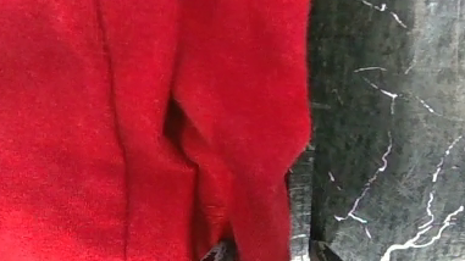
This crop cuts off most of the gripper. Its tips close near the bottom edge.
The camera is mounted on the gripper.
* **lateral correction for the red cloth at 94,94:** left
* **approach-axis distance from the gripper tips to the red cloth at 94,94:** 12 mm
